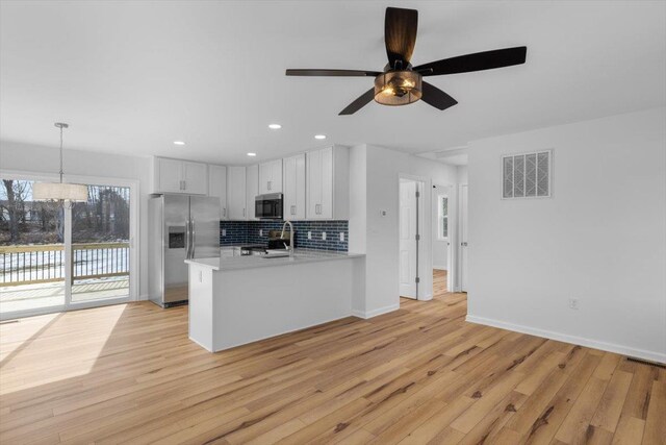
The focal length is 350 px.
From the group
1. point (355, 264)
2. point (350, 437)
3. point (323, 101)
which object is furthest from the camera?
point (355, 264)

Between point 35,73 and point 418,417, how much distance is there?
3685 millimetres

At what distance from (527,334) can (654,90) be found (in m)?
2.77

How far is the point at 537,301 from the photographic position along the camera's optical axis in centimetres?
413

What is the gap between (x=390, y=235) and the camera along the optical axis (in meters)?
5.21

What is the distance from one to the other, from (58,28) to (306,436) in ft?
9.27

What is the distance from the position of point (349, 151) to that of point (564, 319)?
11.2 ft

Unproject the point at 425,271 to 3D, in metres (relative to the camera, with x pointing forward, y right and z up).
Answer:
(6.01, 1.58, -0.84)

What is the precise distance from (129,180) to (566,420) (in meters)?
6.35

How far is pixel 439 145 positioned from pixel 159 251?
465cm

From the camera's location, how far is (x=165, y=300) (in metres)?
5.47

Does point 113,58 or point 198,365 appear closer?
point 113,58

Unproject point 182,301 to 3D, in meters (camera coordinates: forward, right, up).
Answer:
(5.70, -2.45, -1.29)

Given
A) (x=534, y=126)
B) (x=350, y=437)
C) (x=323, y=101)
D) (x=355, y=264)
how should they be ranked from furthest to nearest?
(x=355, y=264) → (x=534, y=126) → (x=323, y=101) → (x=350, y=437)

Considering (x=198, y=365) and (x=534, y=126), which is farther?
(x=534, y=126)

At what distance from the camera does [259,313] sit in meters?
3.96

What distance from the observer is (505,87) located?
9.18 ft

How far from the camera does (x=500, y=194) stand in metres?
4.43

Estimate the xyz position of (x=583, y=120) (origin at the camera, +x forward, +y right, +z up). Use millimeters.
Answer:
(3738, 2676, 1091)

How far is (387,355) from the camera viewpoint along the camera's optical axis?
3.50 metres

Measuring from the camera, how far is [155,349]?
367 centimetres

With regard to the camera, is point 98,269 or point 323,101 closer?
point 323,101

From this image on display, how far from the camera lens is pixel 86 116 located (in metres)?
3.58
